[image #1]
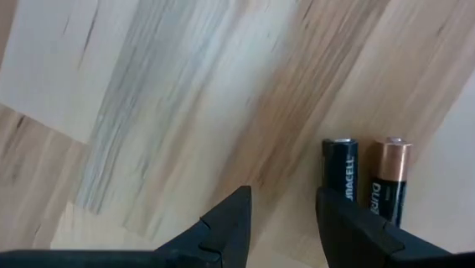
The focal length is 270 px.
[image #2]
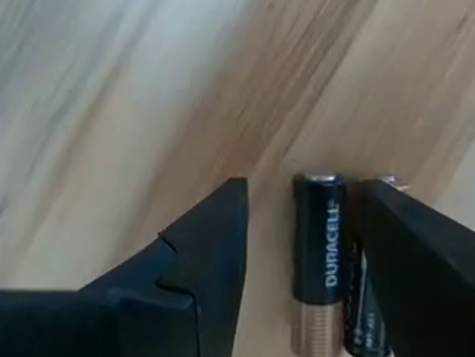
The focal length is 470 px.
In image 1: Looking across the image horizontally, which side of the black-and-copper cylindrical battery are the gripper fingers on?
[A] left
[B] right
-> A
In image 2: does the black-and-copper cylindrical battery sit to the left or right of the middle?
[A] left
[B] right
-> B
